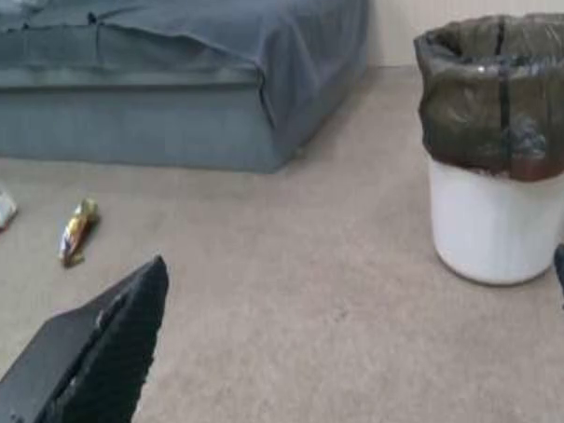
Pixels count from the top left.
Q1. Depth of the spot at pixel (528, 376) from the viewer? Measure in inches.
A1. 21.5 inches

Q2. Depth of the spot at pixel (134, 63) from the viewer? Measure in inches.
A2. 47.2 inches

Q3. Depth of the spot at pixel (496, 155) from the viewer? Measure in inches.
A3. 23.7 inches

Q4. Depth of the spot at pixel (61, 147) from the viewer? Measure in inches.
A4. 59.7 inches

